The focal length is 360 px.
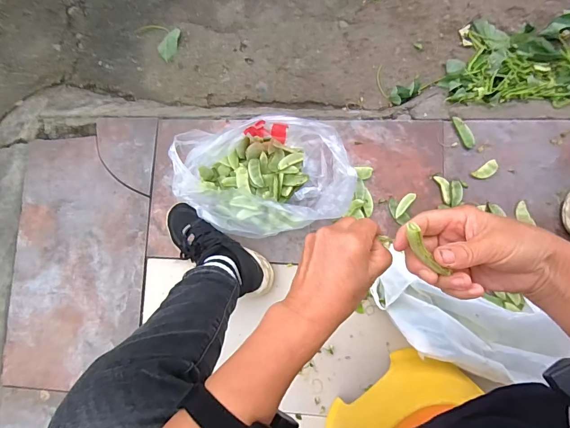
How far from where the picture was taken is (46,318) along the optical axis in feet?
2.301

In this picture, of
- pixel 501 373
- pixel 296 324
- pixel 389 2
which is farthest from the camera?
pixel 389 2

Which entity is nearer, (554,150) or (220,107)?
(554,150)

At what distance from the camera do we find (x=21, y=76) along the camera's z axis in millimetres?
864

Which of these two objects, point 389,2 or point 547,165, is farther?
point 389,2

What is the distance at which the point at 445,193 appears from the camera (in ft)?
2.247

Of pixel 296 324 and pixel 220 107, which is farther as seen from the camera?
pixel 220 107

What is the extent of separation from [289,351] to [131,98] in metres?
0.788

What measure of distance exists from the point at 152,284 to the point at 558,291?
2.126 ft

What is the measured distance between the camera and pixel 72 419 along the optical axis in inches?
10.80

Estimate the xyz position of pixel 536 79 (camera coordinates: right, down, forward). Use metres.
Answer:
(0.533, -0.284, 0.758)

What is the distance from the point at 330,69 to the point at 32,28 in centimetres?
73.9

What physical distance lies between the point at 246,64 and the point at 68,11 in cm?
46.7

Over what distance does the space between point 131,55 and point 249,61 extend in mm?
289

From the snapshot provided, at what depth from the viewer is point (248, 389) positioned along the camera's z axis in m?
0.266

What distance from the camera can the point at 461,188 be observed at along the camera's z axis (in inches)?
26.98

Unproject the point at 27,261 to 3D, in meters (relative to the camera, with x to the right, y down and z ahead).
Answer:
(-0.514, 0.095, 0.716)

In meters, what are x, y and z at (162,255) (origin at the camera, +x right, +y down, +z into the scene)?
(-0.247, 0.084, 0.725)

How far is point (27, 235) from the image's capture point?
72.7 centimetres

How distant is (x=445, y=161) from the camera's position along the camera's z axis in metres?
0.702

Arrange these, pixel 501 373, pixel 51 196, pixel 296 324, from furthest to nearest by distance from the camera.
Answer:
pixel 51 196, pixel 501 373, pixel 296 324

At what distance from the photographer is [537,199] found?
0.685 metres

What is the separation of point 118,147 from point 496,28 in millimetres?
865
